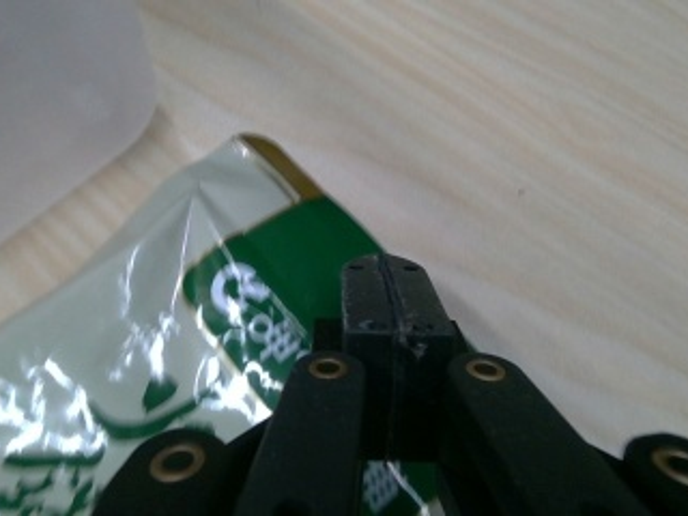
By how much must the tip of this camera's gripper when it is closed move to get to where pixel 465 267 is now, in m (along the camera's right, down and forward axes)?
(0.028, -0.006, 0.020)

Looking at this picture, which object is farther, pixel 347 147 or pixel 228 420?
pixel 347 147

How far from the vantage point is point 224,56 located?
15.6 cm

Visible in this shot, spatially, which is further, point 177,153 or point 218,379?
point 177,153

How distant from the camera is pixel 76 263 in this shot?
125mm

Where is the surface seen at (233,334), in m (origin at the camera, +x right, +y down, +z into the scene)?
(-0.022, 0.015, 0.092)

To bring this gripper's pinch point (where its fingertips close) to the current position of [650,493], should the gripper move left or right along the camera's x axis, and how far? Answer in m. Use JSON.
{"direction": "right", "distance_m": 0.028}

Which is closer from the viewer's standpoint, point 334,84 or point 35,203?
point 35,203

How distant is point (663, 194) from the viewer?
0.147 metres

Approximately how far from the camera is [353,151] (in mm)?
143

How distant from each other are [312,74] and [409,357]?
0.111 metres

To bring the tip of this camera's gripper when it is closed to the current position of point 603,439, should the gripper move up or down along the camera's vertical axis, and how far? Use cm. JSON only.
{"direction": "down", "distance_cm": 3.7}

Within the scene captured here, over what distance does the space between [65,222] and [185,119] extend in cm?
4.7

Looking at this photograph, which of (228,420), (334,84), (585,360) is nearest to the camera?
(228,420)

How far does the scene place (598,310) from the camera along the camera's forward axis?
0.131m

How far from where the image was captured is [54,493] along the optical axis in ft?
0.270

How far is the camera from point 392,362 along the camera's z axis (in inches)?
3.00

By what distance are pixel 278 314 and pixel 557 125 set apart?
0.117 meters

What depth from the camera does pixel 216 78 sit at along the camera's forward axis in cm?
15.2

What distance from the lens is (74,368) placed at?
0.089 meters

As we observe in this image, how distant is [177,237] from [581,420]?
10.8 centimetres

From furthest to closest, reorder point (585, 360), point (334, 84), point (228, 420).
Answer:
point (334, 84), point (585, 360), point (228, 420)

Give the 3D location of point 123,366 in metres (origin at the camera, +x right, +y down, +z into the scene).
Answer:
(-0.043, 0.021, 0.090)

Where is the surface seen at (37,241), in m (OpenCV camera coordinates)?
(-0.085, -0.004, 0.127)

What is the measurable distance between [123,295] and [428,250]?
80 mm

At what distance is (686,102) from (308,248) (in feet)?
0.488

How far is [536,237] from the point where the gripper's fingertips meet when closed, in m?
0.058
